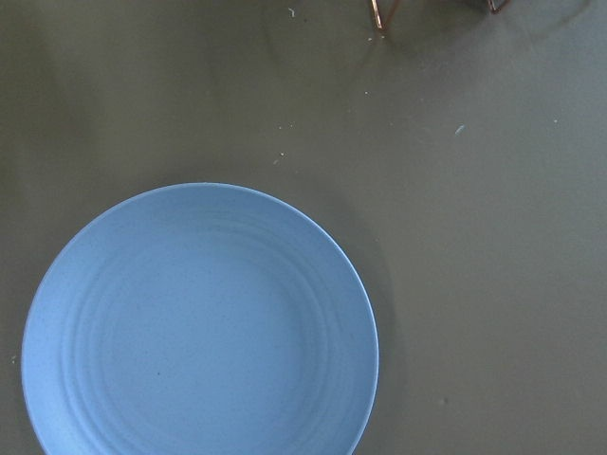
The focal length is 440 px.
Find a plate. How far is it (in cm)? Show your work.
Pixel: (201, 322)
Edge pixels: (27, 318), (373, 318)
Span in pixels = 373 - 27 = 346 px
Actual span ~ 22.1 cm
Depth = focal length * actual span / span in pixels = 440 * 22.1 / 346 = 28.1 cm
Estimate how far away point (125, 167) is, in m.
0.315
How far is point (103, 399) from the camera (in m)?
0.300
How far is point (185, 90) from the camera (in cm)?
31.9
